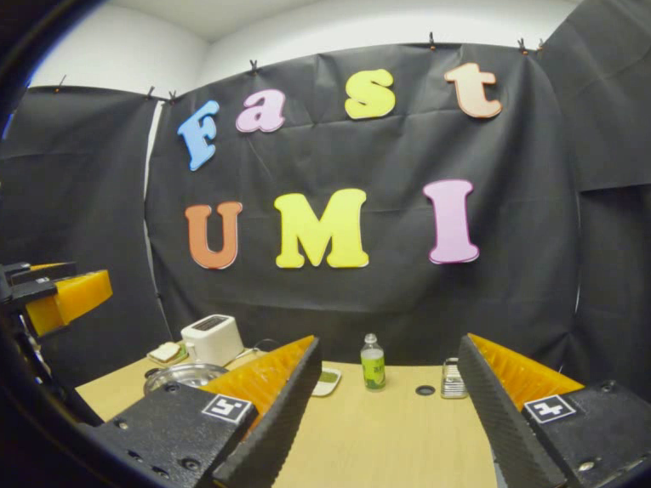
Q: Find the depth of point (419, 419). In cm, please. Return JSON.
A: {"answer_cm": 51.0}
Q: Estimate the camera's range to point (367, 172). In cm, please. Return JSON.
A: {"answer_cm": 95.2}
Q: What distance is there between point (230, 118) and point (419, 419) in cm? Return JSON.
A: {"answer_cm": 146.3}
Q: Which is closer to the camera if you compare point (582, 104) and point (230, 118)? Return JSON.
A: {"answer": "point (582, 104)"}
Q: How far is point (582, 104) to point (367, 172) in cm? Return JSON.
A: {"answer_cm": 85.0}
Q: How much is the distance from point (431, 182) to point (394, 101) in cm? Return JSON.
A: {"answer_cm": 40.1}
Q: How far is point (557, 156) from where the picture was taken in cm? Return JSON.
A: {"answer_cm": 65.0}
